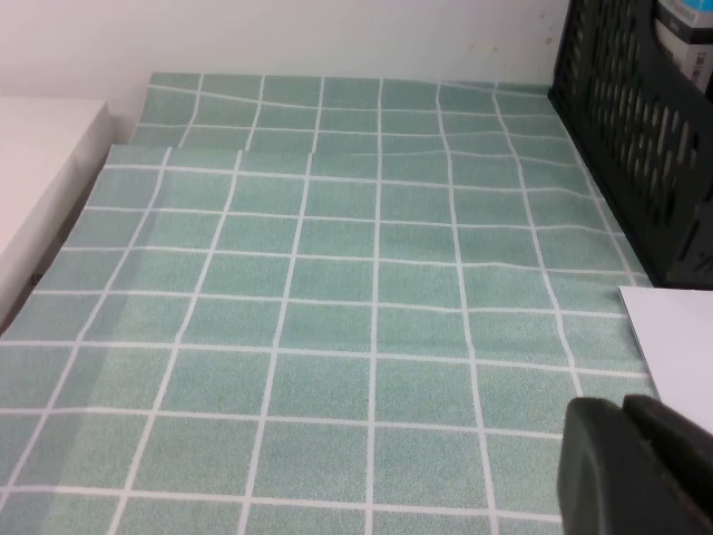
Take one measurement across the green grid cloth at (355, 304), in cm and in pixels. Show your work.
Real size ≈ 31.1 cm
Opposite edges: (26, 304), (619, 304)
Size in pixels = 619 - 26 = 593 px
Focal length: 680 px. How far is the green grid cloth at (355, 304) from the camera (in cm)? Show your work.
Distance = focal length · real size / size in pixels = 680 · 31.1 / 593 = 35.7 cm
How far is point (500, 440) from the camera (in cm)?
29.7
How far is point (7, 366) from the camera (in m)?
0.317
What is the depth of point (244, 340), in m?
0.335
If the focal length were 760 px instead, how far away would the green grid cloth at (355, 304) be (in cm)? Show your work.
Distance = focal length · real size / size in pixels = 760 · 31.1 / 593 = 39.9 cm
